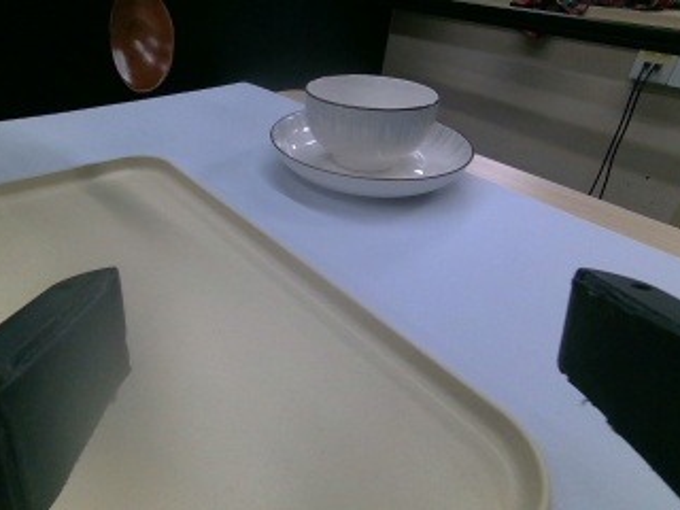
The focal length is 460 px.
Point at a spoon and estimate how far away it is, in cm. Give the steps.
Position in the image: (141, 26)
Edges: (111, 46), (173, 46)
Apparent span = 173 - 111 = 62 px
Real span ~ 3.8 cm
Distance from the camera = focal length * real span / apparent span = 460 * 3.8 / 62 = 28.2 cm
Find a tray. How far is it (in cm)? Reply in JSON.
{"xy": [283, 409], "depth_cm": 20.8}
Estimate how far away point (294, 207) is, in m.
0.369
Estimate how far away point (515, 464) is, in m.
0.186
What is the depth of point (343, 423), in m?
0.203
